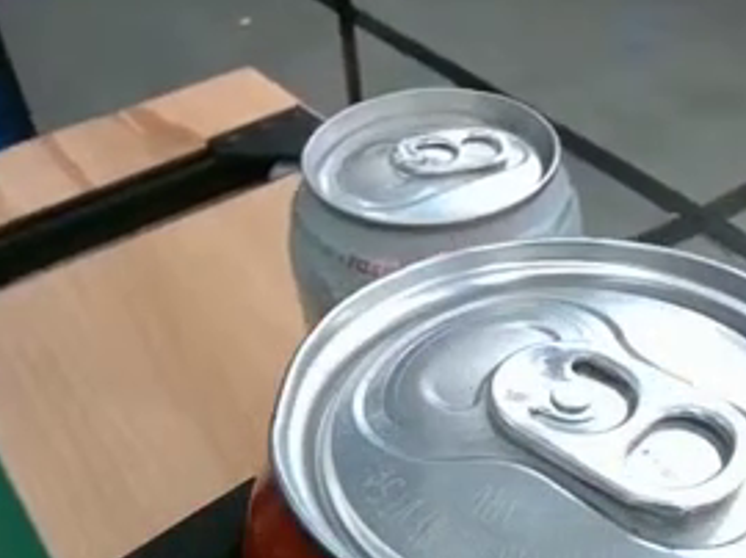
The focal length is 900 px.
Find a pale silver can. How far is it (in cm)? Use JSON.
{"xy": [435, 175], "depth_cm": 17.6}
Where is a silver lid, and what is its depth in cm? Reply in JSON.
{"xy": [584, 421], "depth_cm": 7.8}
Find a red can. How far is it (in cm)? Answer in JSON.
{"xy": [578, 548], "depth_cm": 6.9}
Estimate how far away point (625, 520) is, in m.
0.07
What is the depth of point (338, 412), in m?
0.08
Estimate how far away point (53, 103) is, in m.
2.30
